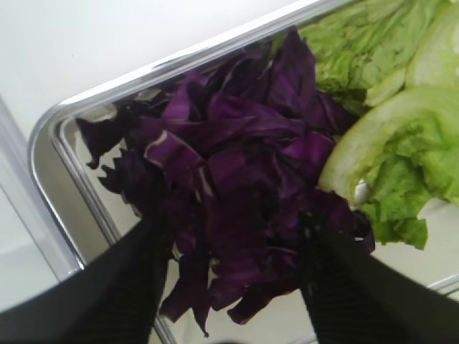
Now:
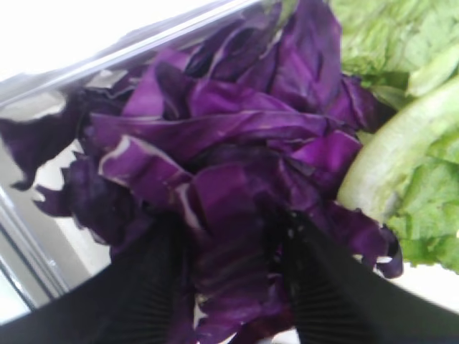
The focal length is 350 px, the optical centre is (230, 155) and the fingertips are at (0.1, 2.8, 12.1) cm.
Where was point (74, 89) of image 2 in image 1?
[126, 101]
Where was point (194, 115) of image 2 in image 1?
[211, 118]
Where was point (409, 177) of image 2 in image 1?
[375, 171]
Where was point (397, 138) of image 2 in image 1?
[359, 137]
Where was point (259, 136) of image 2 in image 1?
[257, 135]
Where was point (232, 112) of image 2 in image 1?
[237, 117]
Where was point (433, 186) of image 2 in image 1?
[395, 178]
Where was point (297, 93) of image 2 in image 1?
[285, 104]
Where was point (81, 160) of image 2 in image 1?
[129, 151]
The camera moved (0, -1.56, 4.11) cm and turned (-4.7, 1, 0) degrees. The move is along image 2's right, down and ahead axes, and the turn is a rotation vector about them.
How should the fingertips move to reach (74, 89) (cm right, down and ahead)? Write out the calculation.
In image 1: (126, 101)
Lens distortion: small
Corrected for the turn = (126, 101) rotated by (4.7, -1, 0) degrees = (118, 71)
Parallax in x = 118 − 74 = 44 px
Pixels from centre = 118 − 230 = -112 px
Depth = (focal length × move right − pixels from centre × move ahead) ÷ parallax = (350 × 0 − (-112) × 4.11) ÷ 44 = (0 − (-460.32)) ÷ 44 = 460.32 ÷ 44 = 10.5 cm
Right of the camera = (x − centre x) × depth ÷ focal length = (74 − 230) × 10.5 ÷ 350 = -4.7 cm
Down from the camera = (y − centre y) × depth ÷ focal length = (89 − 155) × 10.5 ÷ 350 = -2.0 cm
From the fingertips = (right, down, depth) − fingertips = (-4.7, -2.0, 10.5) − (0.1, 2.8, 12.1) = (-4.8, -4.8, -1.6) cm
Between the fingers? no
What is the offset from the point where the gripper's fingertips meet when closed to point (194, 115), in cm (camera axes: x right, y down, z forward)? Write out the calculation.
In image 1: (211, 118)
Lens distortion: small
Corrected for the turn = (211, 118) rotated by (4.7, -1, 0) degrees = (205, 89)
Parallax in y = 89 − 115 = -26 px
Pixels from centre = 89 − 155 = -66 px
Depth = (focal length × move down − pixels from centre × move ahead) ÷ parallax = (350 × (-1.56) − (-66) × 4.11) ÷ (-26) = (-546 − (-271.26)) ÷ (-26) = -274.74 ÷ (-26) = 10.6 cm
Right of the camera = (x − centre x) × depth ÷ focal length = (194 − 230) × 10.6 ÷ 350 = -1.1 cm
Down from the camera = (y − centre y) × depth ÷ focal length = (115 − 155) × 10.6 ÷ 350 = -1.2 cm
From the fingertips = (right, down, depth) − fingertips = (-1.1, -1.2, 10.6) − (0.1, 2.8, 12.1) = (-1.2, -4.0, -1.5) cm
Between the fingers? no
